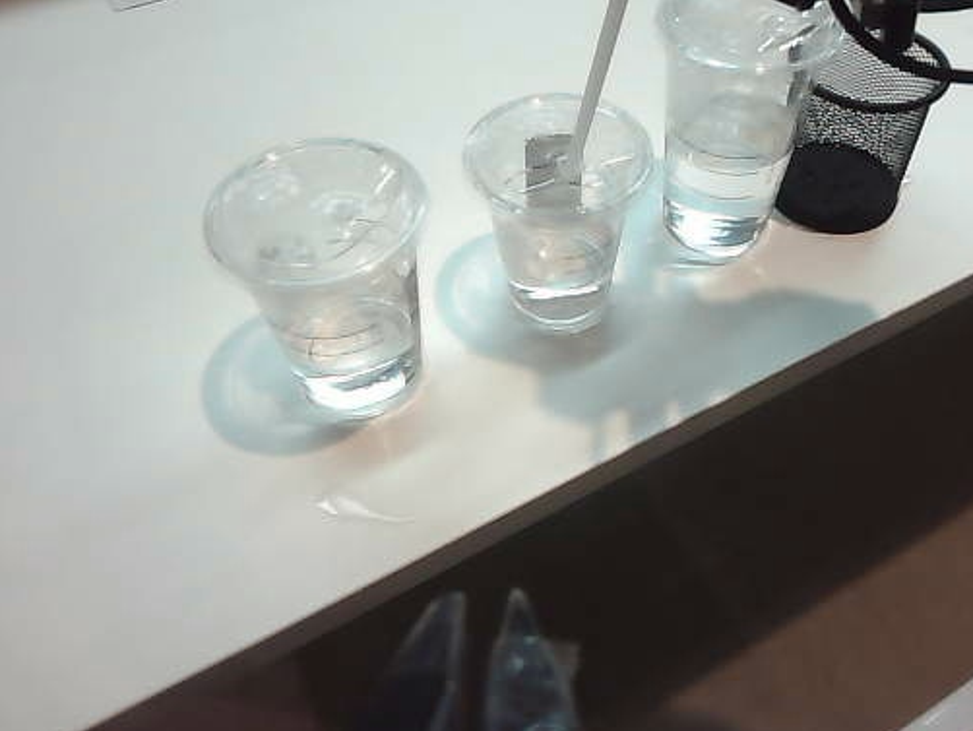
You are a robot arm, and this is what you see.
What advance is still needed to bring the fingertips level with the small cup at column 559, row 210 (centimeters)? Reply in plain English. The small cup at column 559, row 210: 32.4 centimeters.
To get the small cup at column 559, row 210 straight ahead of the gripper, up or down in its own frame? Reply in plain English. You'd move down.
